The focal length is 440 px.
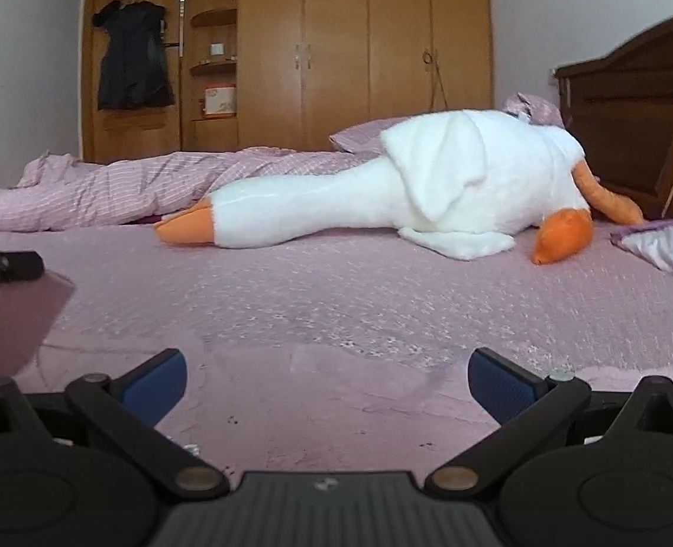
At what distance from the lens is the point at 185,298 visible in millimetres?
536

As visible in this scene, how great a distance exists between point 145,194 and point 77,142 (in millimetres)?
2899

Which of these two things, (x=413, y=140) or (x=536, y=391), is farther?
(x=413, y=140)

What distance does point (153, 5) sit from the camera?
2.78 meters

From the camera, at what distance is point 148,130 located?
3.16 m

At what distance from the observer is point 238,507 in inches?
2.05

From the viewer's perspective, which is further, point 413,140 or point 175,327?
point 413,140

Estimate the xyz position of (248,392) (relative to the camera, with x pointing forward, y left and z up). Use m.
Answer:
(0.332, 0.068, -0.093)

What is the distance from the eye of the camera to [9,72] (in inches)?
82.53

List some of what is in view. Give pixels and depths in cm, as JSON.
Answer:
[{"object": "rolled pink duvet", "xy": [114, 188], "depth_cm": 93.5}, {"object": "large white plush goose", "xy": [409, 188], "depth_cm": 78.0}, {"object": "wooden wardrobe", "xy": [321, 28], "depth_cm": 245.3}]

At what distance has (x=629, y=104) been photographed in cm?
118.0

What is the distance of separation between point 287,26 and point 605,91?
6.327ft

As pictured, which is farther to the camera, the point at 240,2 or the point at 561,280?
the point at 240,2

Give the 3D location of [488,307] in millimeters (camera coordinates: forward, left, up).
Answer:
(511, -183, -42)

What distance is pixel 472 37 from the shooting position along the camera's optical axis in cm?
247.7

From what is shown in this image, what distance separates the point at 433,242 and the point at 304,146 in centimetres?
210.4

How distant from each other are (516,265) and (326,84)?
2.26m

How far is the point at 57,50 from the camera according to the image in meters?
2.61
